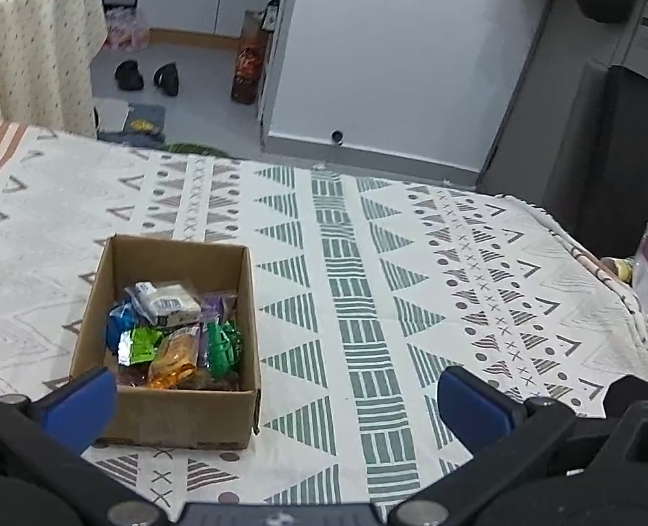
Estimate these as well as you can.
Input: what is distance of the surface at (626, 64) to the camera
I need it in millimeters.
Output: about 1182 millimeters
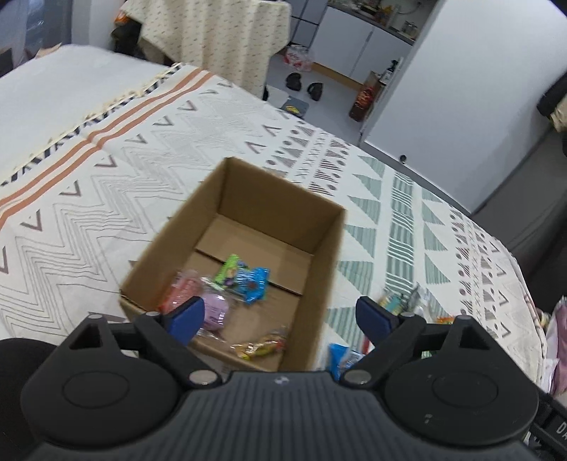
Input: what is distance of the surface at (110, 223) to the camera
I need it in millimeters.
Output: about 295 millimeters
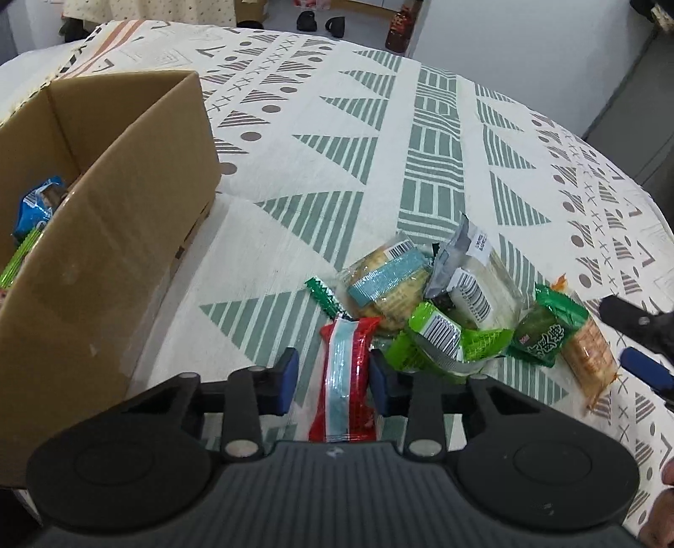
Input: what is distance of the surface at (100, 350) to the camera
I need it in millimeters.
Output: about 99 millimeters
